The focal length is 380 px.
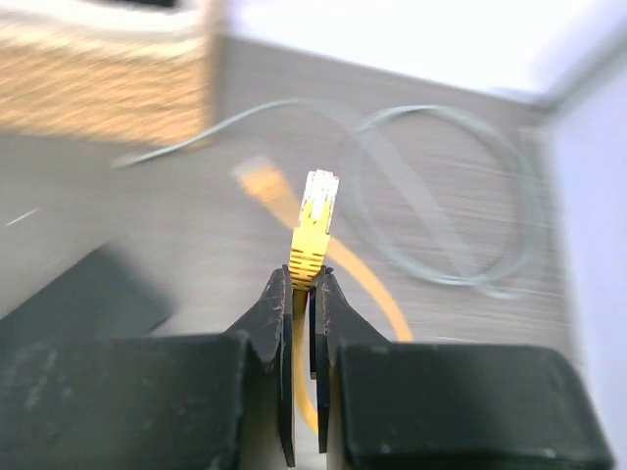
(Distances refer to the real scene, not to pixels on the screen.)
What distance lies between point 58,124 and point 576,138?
0.72 metres

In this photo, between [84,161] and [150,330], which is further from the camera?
[84,161]

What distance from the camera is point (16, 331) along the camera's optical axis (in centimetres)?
34.1

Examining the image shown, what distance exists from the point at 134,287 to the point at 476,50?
1.894 feet

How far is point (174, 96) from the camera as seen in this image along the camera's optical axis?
392mm

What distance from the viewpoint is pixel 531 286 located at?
0.50 metres

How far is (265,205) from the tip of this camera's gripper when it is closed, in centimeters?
32.3

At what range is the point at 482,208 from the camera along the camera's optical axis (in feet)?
1.74

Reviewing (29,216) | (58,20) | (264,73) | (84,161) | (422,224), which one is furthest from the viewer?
(264,73)

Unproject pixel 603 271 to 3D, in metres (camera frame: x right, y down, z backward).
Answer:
(0.382, 0.049, -0.501)

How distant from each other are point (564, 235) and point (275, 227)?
41.4 cm

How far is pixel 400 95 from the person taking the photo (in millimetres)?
572

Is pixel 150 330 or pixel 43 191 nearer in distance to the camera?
pixel 150 330

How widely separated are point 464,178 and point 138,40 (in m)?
0.43

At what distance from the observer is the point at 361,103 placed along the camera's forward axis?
551mm

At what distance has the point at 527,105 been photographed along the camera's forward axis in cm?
62.5

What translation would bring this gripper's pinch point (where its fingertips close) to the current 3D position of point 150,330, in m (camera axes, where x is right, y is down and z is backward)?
(-0.155, 0.074, -0.216)

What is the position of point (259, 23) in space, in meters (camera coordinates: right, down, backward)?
(-0.082, -0.310, -0.561)

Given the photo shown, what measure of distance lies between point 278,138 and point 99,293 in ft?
0.91

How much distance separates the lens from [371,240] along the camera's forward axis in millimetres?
474

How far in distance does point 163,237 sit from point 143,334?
110mm

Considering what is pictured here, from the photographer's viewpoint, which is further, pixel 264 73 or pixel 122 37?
pixel 264 73

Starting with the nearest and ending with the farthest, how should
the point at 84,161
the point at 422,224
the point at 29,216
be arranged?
the point at 29,216 → the point at 84,161 → the point at 422,224

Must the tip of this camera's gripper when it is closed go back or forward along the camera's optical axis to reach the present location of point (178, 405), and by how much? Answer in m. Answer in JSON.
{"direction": "back", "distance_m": 0.116}

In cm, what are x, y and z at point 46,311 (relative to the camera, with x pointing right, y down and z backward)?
(-24.9, 7.2, -35.1)

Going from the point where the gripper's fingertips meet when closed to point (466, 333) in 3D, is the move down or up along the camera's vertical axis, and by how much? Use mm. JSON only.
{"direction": "down", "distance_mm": 101}

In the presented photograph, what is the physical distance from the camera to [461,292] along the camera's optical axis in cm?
47.6
